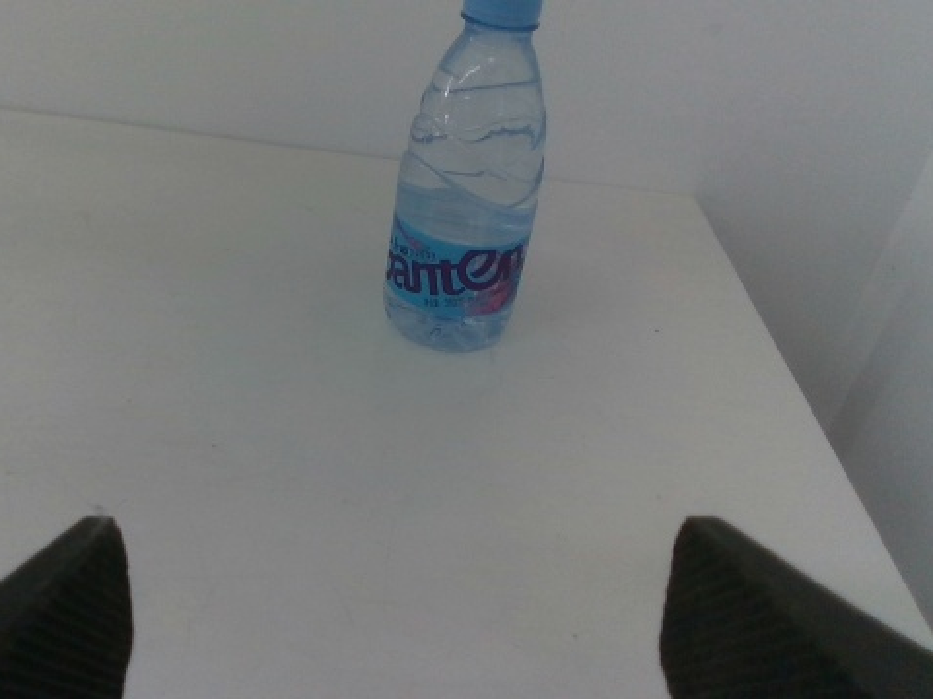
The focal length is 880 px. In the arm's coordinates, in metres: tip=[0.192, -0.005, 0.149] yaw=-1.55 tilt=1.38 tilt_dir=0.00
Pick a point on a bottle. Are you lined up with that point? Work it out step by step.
Bottle: pixel (471, 167)
Going straight down, the gripper lands: below the image
Error right in the image ≈ 0.050 m
Error up in the image ≈ 0.286 m
Image right, in the arm's axes = (cos(yaw), sin(yaw)) = (cos(-1.55), sin(-1.55)) = (0.021, -1.000)
Image up, in the arm's axes = (-sin(yaw), cos(yaw)) = (1.000, 0.021)
Move = error right × image right + error up × image up = 0.050 × (0.021, -1.000) + 0.286 × (1.000, 0.021) = (0.287, -0.044) m
New position = tip + move = (0.192, -0.005) + (0.287, -0.044) = (0.479, -0.049) m
Distance to move = √(0.287² + (-0.044)²) = 0.290 m
Lined up (within 0.02 m)? 0.290 ≥ 0.02, so no
